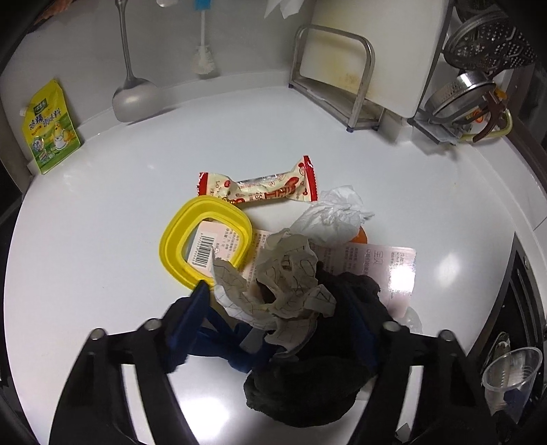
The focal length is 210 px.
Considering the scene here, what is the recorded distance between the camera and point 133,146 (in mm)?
256

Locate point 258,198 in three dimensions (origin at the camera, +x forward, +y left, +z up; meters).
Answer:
(0.180, 0.013, 0.027)

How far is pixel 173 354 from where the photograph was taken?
61 millimetres

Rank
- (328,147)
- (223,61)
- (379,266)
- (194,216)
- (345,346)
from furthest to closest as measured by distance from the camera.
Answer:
(223,61) > (328,147) > (194,216) > (379,266) > (345,346)

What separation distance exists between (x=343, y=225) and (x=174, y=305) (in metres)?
0.124

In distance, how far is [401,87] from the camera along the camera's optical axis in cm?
19.5

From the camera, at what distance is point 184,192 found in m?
0.209

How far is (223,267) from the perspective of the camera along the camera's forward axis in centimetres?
9.9

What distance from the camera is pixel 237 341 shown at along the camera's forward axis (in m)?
0.119

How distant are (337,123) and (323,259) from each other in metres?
0.279

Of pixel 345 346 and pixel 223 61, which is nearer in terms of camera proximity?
pixel 345 346

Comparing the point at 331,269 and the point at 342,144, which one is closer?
the point at 331,269

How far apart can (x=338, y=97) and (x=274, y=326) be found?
385 millimetres

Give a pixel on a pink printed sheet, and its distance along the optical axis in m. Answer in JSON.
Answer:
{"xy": [393, 264], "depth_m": 0.134}

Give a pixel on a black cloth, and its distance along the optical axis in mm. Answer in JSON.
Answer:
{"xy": [308, 387], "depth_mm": 83}

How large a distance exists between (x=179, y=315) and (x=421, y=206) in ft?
0.958

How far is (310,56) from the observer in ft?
1.018

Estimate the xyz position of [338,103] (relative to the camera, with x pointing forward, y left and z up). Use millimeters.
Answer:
(315, -118, 226)

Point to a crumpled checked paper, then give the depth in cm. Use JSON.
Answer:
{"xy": [291, 274], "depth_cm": 10.0}

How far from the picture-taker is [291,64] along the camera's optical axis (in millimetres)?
365
